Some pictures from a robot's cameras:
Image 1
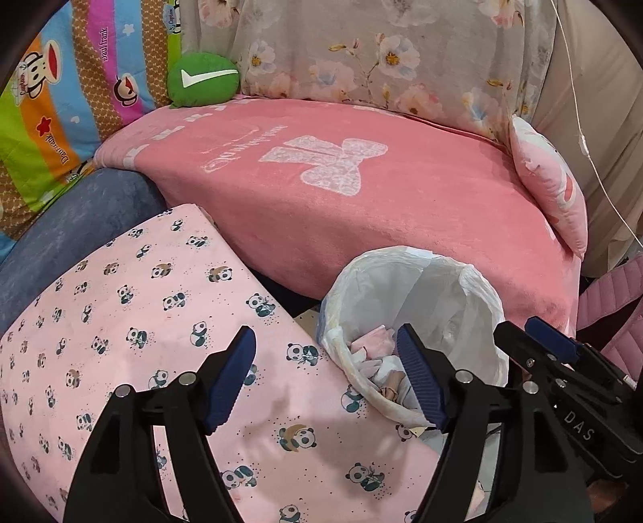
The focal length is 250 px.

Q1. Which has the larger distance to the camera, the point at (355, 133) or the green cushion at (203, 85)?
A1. green cushion at (203, 85)

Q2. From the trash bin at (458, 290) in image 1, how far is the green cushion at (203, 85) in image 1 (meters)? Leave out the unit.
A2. 1.195

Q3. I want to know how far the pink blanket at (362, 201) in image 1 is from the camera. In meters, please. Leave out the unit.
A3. 0.379

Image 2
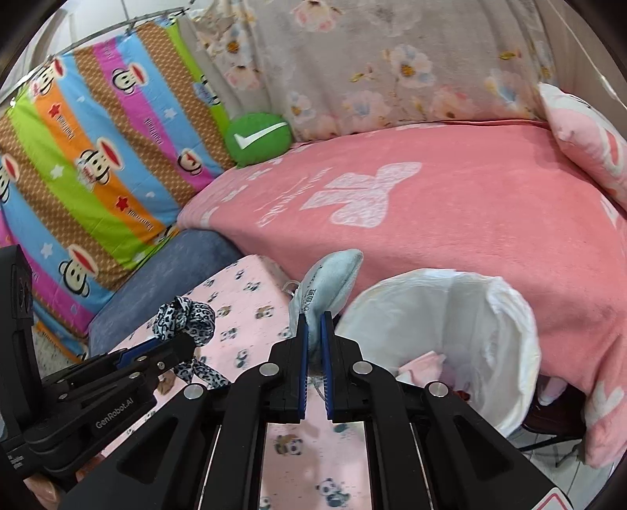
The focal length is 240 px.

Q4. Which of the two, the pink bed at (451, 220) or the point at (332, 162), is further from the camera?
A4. point at (332, 162)

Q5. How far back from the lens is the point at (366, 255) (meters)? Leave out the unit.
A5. 0.385

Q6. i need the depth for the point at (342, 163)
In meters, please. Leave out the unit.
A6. 0.681

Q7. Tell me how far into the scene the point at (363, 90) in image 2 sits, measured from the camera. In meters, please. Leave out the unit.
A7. 0.751

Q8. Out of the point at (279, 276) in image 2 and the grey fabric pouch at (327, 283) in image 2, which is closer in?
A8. grey fabric pouch at (327, 283) in image 2

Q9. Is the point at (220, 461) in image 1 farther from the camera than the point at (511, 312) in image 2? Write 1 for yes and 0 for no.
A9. 0

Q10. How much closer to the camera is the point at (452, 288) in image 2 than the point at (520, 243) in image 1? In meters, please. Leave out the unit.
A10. 0.065

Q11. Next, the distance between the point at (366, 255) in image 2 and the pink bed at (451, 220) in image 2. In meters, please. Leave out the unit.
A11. 0.151

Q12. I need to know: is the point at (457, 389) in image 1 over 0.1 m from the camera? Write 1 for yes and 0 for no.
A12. 0

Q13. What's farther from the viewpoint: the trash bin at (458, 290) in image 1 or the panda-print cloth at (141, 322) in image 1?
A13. trash bin

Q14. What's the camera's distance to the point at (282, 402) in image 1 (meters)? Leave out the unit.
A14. 0.216

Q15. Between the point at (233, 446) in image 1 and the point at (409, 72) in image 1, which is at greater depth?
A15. point at (409, 72) in image 1

